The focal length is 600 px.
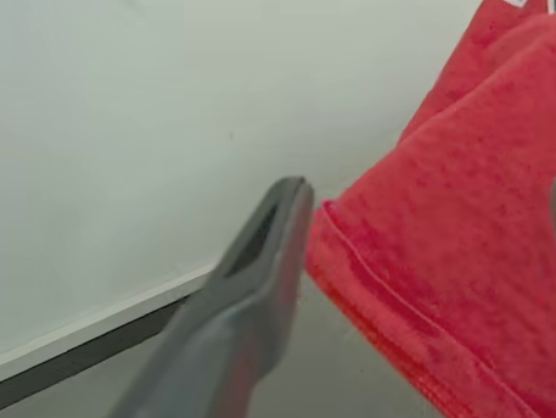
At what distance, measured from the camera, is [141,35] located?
0.600 meters

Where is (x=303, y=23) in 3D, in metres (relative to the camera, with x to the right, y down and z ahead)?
(0.026, -0.228, 0.726)

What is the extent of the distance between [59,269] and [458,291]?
0.570 metres

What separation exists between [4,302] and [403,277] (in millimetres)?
558

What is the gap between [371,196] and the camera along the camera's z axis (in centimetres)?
18.0

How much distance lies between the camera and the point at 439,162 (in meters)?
0.170

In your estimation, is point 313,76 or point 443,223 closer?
point 443,223

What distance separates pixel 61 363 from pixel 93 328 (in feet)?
0.144

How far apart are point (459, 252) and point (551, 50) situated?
0.065 m

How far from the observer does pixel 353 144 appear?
910 mm

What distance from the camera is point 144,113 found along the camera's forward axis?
25.46 inches

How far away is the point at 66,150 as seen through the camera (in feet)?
2.002

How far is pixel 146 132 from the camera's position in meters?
0.660

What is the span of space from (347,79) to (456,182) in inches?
27.01

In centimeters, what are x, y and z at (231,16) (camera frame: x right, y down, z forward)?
(-5.4, -21.0, 65.5)

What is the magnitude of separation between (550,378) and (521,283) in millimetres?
25

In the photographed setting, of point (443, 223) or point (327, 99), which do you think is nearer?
point (443, 223)

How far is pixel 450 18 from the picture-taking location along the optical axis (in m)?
0.935

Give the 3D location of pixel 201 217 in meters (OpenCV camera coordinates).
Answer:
(-0.091, 0.007, 0.772)

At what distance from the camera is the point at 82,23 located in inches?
21.89
